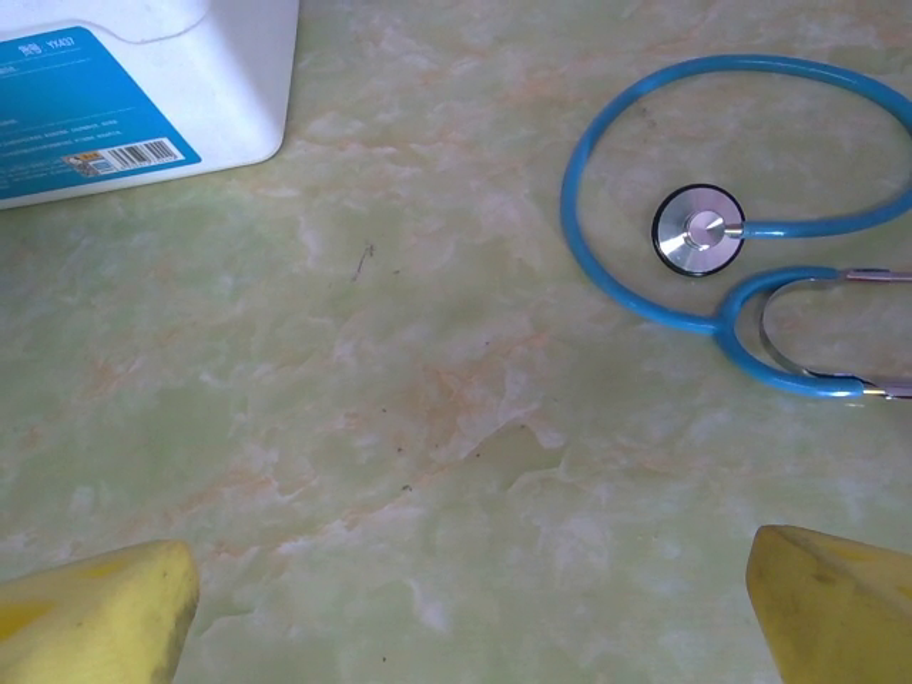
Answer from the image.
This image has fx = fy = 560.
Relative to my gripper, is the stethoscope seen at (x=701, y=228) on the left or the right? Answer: Right.
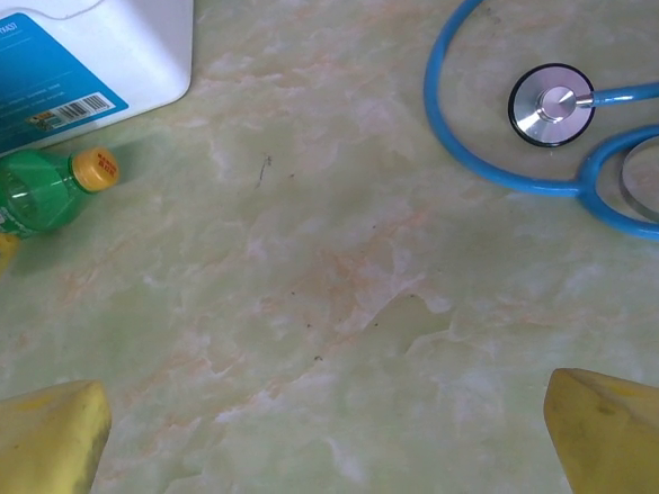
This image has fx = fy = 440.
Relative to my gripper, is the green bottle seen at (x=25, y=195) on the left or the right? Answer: Left.
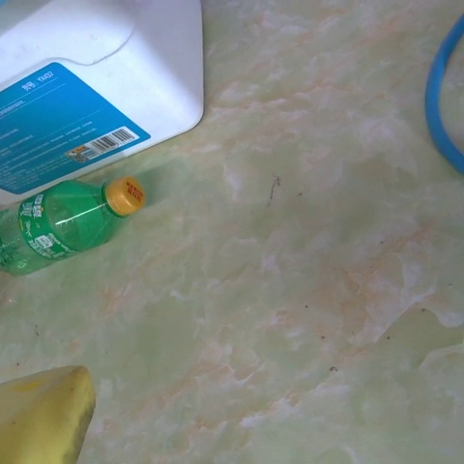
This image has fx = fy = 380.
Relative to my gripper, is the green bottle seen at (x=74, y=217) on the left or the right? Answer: Left.
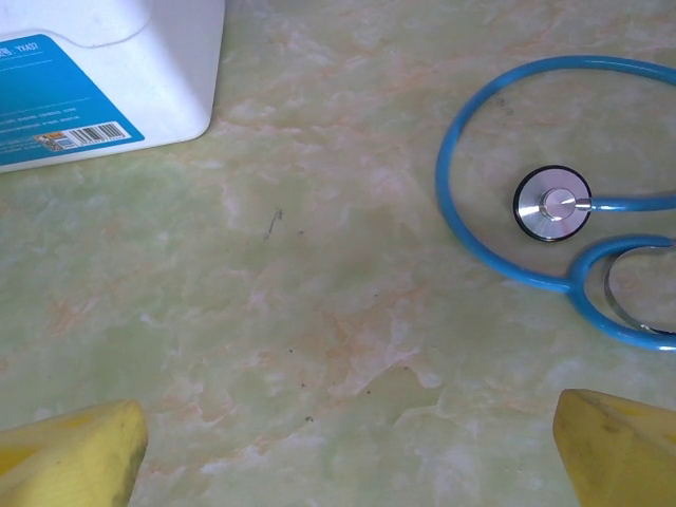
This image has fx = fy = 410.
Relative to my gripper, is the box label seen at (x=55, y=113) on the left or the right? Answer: Left.
